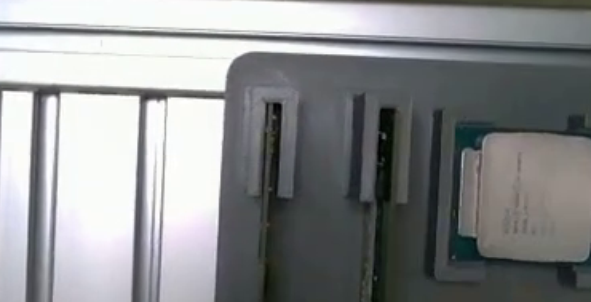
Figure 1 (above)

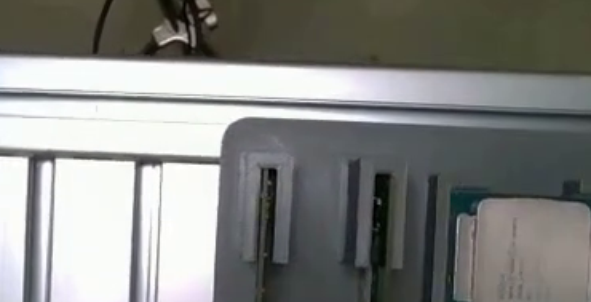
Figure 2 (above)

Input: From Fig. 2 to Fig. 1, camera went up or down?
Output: down
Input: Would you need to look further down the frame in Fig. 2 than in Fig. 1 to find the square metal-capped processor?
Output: yes
